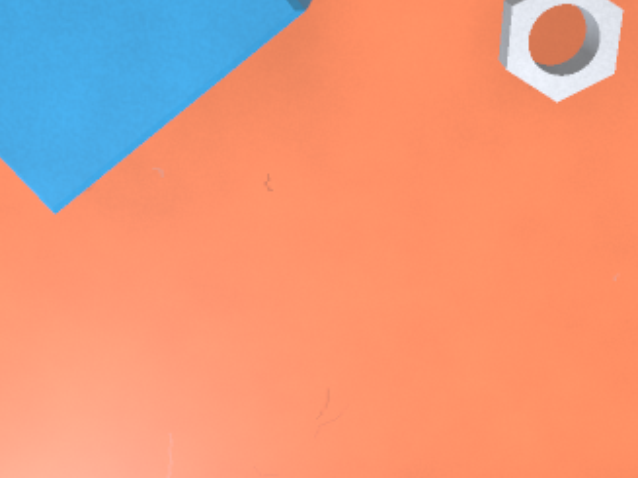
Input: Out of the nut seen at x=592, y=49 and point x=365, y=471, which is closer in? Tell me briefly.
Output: The nut seen at x=592, y=49, by the look of it.
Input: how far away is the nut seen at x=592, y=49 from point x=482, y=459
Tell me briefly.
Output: Just about 127mm.
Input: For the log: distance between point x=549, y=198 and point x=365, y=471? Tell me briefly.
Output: Best guess: 101mm.
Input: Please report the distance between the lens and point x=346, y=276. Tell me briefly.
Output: Point x=346, y=276 sits about 234mm away.
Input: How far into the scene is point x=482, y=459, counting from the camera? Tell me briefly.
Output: I'd estimate 254mm.
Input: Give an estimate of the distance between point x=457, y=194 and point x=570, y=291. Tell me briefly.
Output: Around 43mm.
